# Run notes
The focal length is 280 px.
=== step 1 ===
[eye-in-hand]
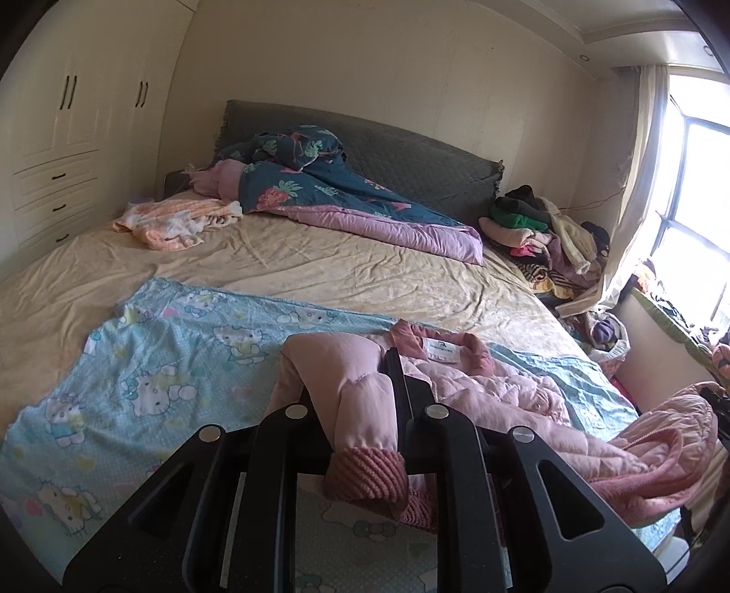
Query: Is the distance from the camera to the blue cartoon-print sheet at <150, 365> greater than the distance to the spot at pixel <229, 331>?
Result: No
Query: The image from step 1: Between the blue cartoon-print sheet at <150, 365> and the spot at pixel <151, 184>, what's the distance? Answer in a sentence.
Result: distance from the blue cartoon-print sheet at <150, 365> to the spot at pixel <151, 184> is roughly 8.0 ft
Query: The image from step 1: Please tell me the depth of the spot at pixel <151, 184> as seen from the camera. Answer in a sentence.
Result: The spot at pixel <151, 184> sits 6.1 ft from the camera.
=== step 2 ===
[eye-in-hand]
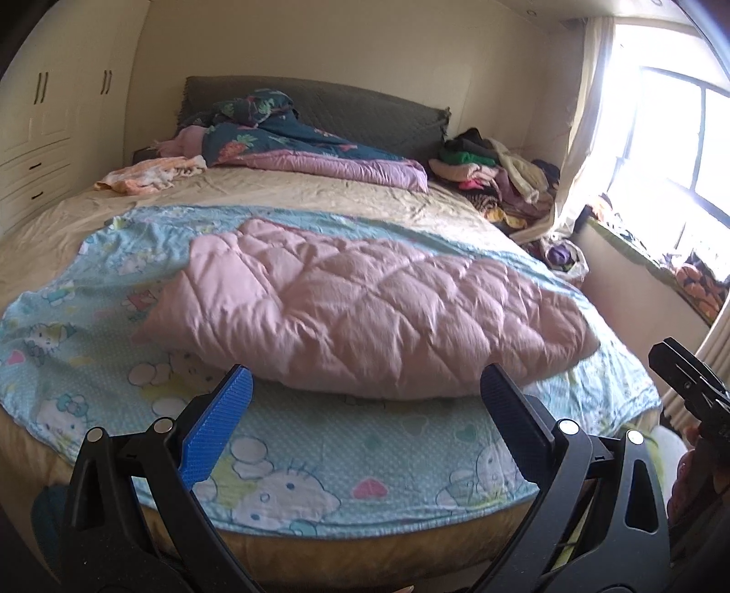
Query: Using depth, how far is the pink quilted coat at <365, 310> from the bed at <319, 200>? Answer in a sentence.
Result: The direct distance between the pink quilted coat at <365, 310> and the bed at <319, 200> works out to 2.4 ft.
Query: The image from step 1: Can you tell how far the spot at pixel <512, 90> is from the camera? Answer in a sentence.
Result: The estimated depth of the spot at pixel <512, 90> from the camera is 5.6 ft.
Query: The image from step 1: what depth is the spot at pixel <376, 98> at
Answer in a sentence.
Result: The spot at pixel <376, 98> has a depth from the camera of 5.8 ft.
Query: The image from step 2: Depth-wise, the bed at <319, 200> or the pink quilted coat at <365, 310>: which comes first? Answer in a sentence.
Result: Checking the bed at <319, 200> against the pink quilted coat at <365, 310>, the one with less depth is the pink quilted coat.
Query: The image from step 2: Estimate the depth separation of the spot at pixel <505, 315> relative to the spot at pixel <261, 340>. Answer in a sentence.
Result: The distance from the camera to the spot at pixel <505, 315> exceeds that to the spot at pixel <261, 340> by 0.4 ft.
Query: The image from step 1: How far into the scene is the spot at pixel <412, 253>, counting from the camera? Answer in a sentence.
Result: The depth of the spot at pixel <412, 253> is 4.0 ft.
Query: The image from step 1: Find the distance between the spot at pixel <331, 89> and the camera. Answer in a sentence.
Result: The distance from the camera to the spot at pixel <331, 89> comes out to 5.6 ft.
